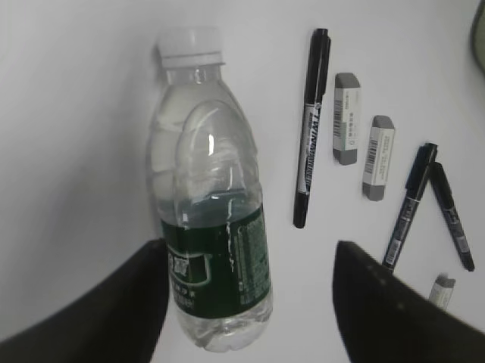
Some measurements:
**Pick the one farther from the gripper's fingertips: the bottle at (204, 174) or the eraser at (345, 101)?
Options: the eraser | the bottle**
the eraser

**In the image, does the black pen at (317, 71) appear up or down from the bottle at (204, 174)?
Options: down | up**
up

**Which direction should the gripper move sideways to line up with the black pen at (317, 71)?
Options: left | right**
right

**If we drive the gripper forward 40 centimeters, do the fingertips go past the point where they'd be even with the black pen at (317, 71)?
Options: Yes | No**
Yes

